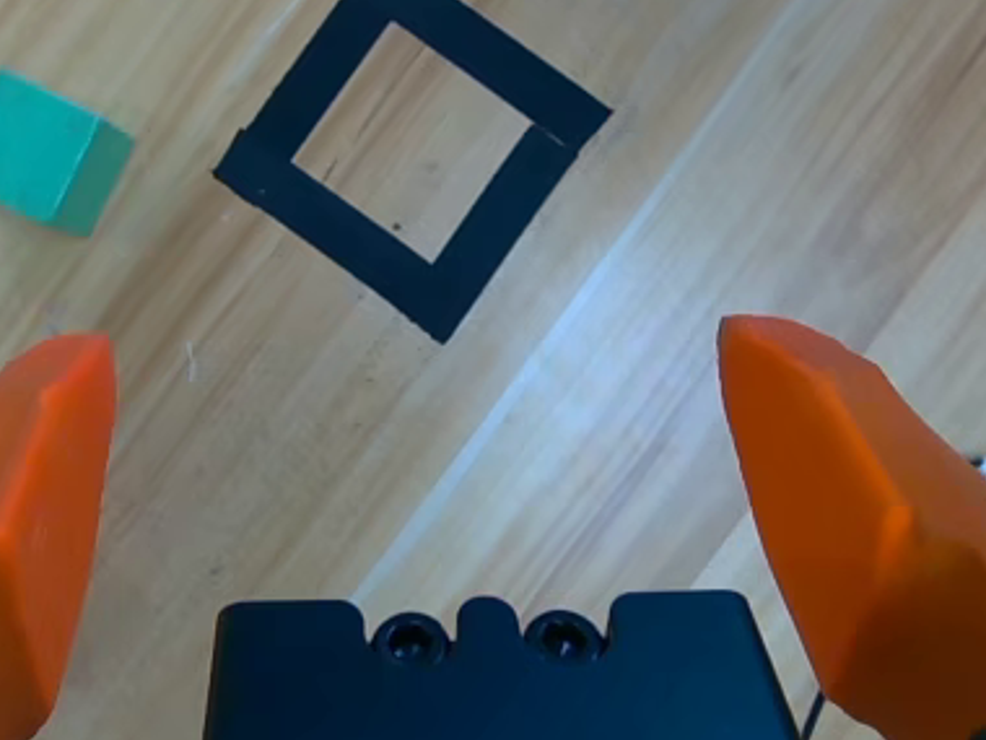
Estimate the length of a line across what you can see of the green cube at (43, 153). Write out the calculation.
True size: about 3.9 cm
Endpoints: (16, 208), (69, 101)
Size in pixels = sqrt((69 - 16)^2 + (208 - 101)^2) = 119 px
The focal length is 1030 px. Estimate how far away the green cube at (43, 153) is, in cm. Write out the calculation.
Distance = focal length * true size / size in pixels = 1030 * 3.9 / 119 = 33.8 cm
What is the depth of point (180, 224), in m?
0.37
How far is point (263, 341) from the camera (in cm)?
36.6
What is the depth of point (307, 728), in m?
0.07
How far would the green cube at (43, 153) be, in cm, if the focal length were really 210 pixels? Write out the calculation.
Distance = focal length * true size / size in pixels = 210 * 3.9 / 119 = 6.9 cm
